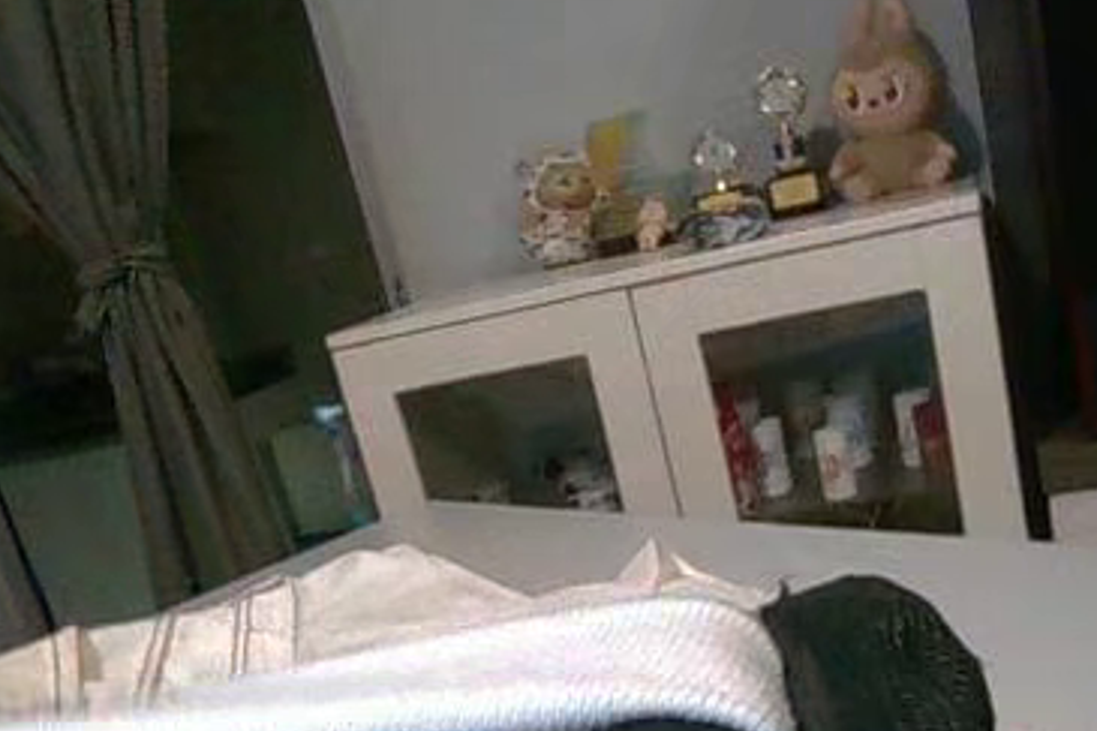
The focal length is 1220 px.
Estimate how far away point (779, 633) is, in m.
0.090
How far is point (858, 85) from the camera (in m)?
1.510
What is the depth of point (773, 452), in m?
1.423
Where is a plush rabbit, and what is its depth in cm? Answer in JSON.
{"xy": [885, 94], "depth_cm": 150.1}
